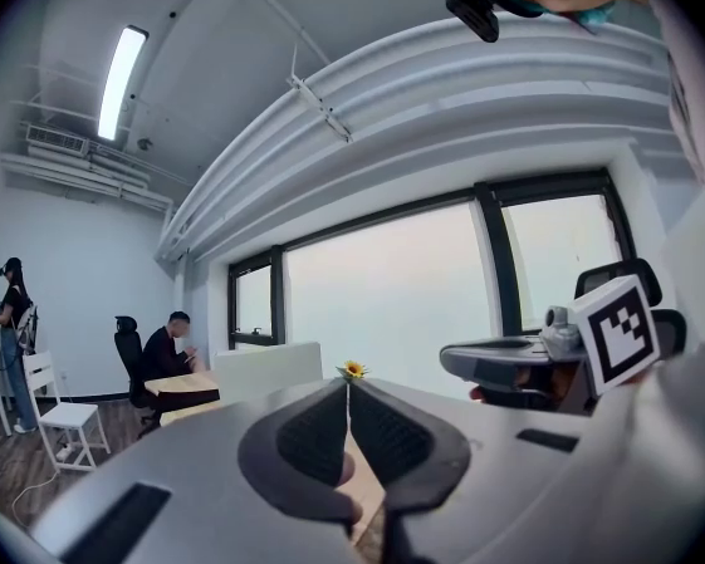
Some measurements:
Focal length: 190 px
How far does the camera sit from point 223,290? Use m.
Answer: approximately 2.02m
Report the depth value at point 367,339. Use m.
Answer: approximately 1.28m
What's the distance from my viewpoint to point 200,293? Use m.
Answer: approximately 2.00m
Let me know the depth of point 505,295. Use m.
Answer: approximately 0.84m
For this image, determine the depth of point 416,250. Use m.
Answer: approximately 1.18m
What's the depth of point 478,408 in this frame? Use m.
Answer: approximately 0.06m
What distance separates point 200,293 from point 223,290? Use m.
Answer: approximately 0.35m
